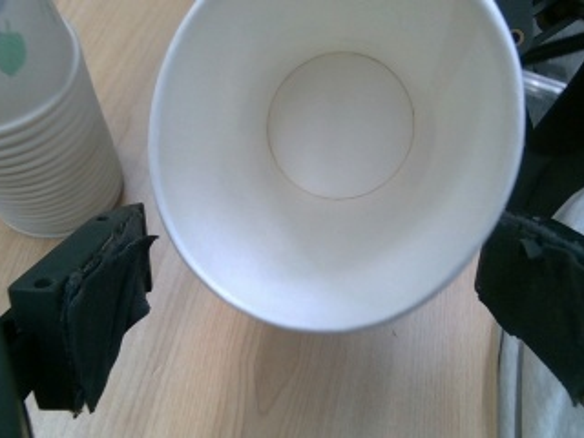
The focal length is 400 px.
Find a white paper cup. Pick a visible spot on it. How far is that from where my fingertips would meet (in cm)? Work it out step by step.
Where the fingertips would meet: at (309, 241), depth ≈ 11.2 cm
White paper cup: at (336, 114), depth ≈ 12.3 cm
Ahead = object depth - fingertip depth = 12.3 - 11.2 = 1.1 cm
Right of the fingertips ≈ 0.9 cm
Down from the fingertips ≈ -3.9 cm
Total distance = sqrt(ahead^2 + right^2 + down^2) = sqrt(1.1^2 + 0.9^2 + (-3.9)^2) = 4.2 cm
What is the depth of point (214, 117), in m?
0.10
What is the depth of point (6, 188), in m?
0.17
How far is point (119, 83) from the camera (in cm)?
26.8
